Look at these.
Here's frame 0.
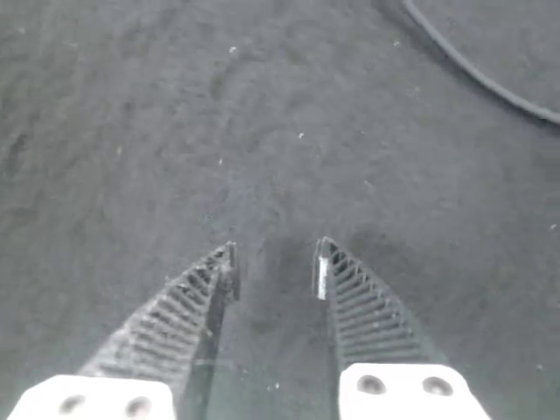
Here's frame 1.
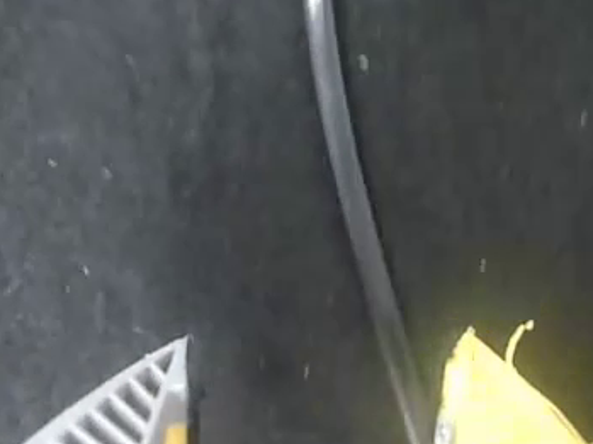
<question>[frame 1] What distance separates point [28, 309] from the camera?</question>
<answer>I'd estimate 13.8 centimetres.</answer>
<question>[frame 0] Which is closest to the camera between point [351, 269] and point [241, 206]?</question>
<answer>Point [351, 269] is nearer.</answer>
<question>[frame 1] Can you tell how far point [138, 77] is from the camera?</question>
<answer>Roughly 13.8 centimetres.</answer>
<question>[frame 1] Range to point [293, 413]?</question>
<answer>The camera is 14.6 centimetres from point [293, 413].</answer>
